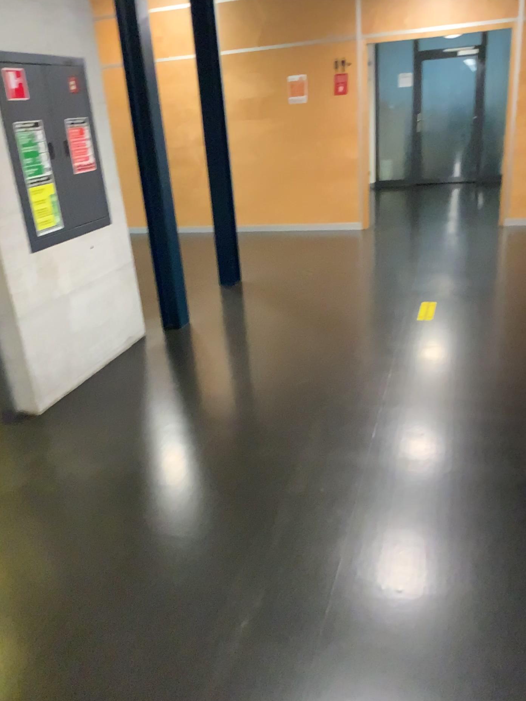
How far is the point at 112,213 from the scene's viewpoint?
153 inches

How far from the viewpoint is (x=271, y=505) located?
2.36 meters

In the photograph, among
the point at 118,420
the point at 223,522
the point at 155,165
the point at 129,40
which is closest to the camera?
the point at 223,522

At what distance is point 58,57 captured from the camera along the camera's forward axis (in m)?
3.29

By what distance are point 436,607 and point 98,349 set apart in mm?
2666

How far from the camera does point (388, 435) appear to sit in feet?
9.16

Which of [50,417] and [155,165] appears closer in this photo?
[50,417]

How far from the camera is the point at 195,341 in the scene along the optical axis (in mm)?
4106

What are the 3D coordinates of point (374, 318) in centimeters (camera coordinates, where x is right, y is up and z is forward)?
(78, 23, 423)

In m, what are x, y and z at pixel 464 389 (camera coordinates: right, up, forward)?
(1.06, -0.20, 3.13)

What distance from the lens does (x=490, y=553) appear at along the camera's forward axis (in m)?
2.01

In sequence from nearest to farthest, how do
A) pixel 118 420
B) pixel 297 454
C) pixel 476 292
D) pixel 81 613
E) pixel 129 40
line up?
pixel 81 613
pixel 297 454
pixel 118 420
pixel 129 40
pixel 476 292

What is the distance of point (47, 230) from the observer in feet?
10.7

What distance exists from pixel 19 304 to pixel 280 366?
1.49 m

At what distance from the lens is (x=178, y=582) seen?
6.59 ft

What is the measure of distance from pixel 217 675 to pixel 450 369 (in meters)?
2.21

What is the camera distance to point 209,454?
108 inches

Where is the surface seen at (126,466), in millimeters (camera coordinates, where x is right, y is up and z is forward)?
(-615, -523, 2718)

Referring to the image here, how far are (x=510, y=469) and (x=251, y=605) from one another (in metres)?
1.24

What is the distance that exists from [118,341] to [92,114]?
56.4 inches

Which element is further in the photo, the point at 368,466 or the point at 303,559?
the point at 368,466

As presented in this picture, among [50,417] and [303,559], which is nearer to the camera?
[303,559]

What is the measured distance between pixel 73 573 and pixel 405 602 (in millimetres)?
1123
